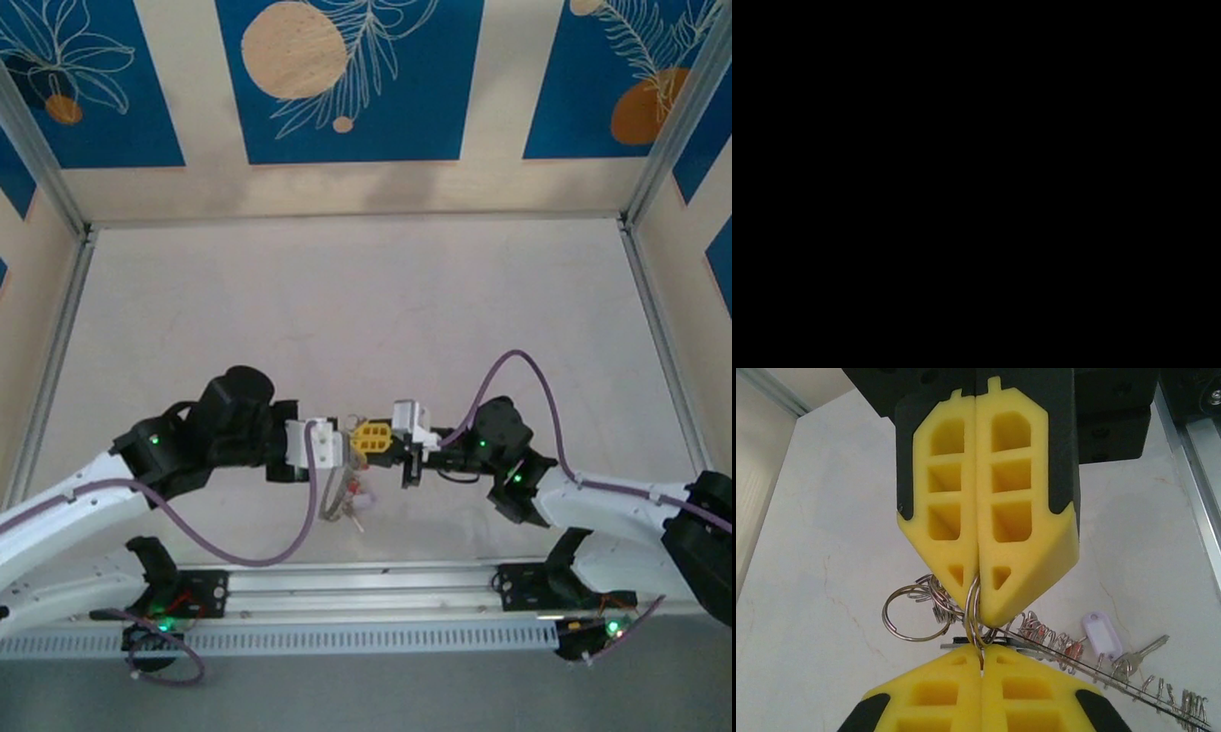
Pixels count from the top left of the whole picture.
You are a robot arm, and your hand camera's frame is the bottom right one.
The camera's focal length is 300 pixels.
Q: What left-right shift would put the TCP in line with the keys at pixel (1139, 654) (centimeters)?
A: right by 12.9
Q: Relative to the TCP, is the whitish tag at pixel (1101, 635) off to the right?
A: yes
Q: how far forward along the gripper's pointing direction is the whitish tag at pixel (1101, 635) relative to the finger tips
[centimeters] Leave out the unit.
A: 13.4
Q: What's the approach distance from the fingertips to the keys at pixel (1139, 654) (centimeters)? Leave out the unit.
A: 11.3
